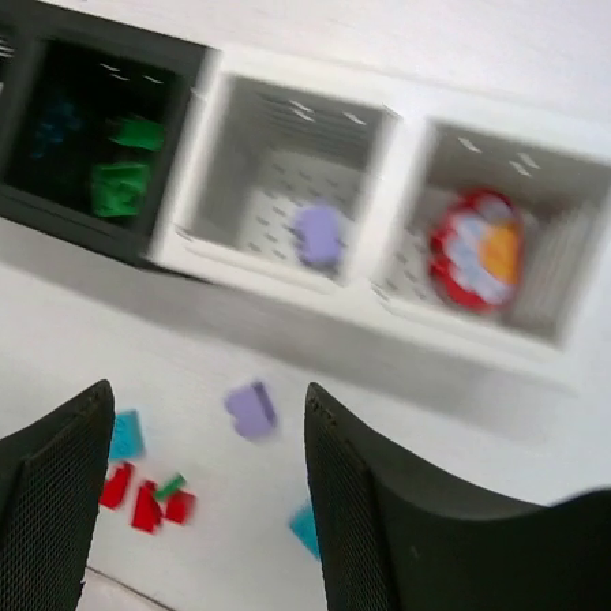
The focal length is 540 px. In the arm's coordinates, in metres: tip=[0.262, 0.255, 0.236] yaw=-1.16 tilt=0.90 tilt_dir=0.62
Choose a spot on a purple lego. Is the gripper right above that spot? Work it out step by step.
Purple lego: pixel (248, 403)
Going straight down, the gripper lands at: (301, 356)
Offset right in the picture ~ -0.030 m
Offset up in the picture ~ -0.028 m
Picture right, in the arm's axes = (cos(yaw), sin(yaw)) = (cos(-1.16), sin(-1.16)) = (0.399, -0.917)
Picture up, in the arm's axes = (-sin(yaw), cos(yaw)) = (0.917, 0.399)
Move = offset right * picture right + offset up * picture up = -0.030 * (0.399, -0.917) + (-0.028) * (0.917, 0.399) = (-0.038, 0.016) m
New position = tip + move = (0.262, 0.255) + (-0.038, 0.016) = (0.224, 0.271) m
Distance to move = sqrt((-0.038)**2 + 0.016**2) = 0.041 m
Lined up (within 0.02 m)? 0.041 >= 0.02, so no
